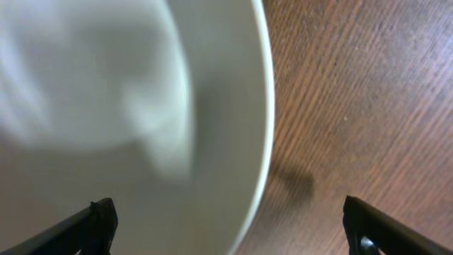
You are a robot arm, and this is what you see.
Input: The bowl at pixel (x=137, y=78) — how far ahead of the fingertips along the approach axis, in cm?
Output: 4.6 cm
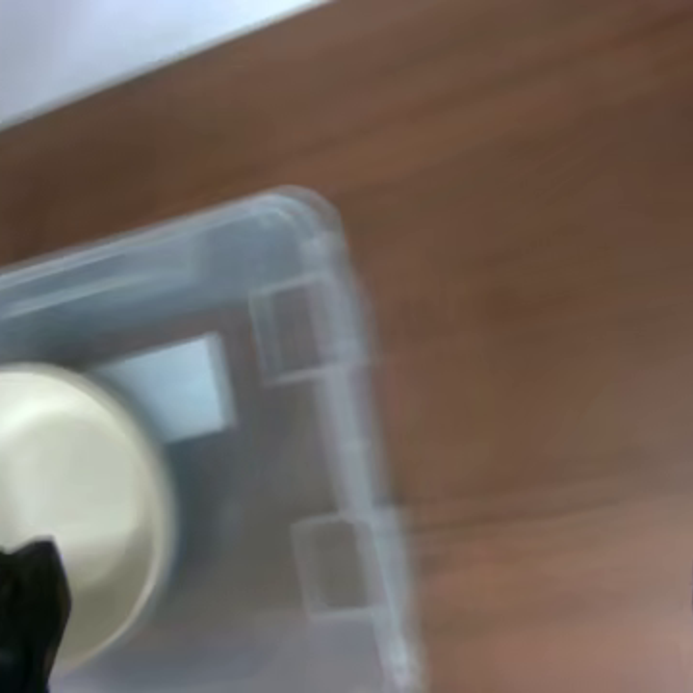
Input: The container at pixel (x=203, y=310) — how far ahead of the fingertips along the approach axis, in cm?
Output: 37.5 cm
